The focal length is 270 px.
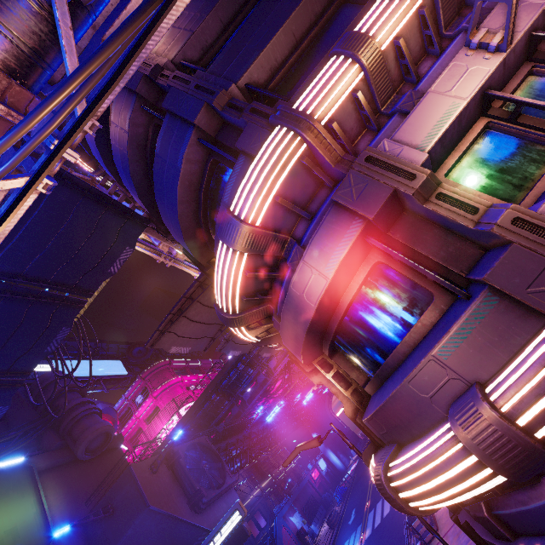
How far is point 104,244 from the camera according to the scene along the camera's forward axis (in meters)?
10.5

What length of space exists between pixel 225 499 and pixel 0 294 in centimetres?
2028

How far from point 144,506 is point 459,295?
69.7ft

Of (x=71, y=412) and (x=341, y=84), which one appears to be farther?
(x=71, y=412)

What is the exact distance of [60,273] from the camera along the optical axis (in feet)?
32.9

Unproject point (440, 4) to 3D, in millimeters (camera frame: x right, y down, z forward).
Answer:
(2953, -4703, 4785)

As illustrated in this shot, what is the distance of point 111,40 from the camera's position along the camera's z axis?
1882 millimetres

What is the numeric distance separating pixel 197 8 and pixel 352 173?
8.33 metres

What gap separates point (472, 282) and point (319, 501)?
50870mm

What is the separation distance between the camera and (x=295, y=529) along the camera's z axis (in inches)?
1297

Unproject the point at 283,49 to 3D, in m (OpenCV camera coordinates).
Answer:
(0.28, -5.44, 6.65)

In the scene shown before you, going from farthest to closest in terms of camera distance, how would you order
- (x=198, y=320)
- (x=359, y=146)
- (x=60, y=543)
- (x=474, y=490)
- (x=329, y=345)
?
(x=60, y=543) > (x=198, y=320) > (x=329, y=345) > (x=359, y=146) > (x=474, y=490)

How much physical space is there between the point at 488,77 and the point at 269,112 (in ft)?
11.5

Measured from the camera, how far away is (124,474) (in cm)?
1742

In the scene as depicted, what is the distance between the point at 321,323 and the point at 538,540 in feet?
13.1

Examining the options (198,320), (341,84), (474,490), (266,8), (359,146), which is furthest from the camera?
(198,320)

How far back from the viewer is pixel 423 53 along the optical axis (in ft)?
16.9

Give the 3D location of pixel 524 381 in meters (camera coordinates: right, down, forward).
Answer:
(2.59, 1.12, 2.79)

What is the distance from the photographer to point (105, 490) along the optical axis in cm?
2011

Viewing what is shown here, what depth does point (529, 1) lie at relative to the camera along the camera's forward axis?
426 centimetres

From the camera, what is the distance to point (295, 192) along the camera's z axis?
5043 mm

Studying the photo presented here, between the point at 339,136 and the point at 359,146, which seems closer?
the point at 339,136
